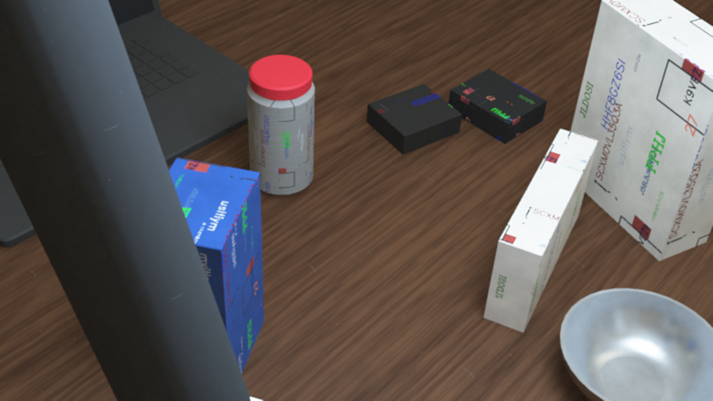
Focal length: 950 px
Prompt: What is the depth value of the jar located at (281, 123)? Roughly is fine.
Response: about 90 centimeters

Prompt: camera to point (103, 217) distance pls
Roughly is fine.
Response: about 35 centimeters

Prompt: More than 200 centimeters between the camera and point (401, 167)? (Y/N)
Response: N

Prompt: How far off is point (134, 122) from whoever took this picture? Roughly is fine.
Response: about 34 centimeters

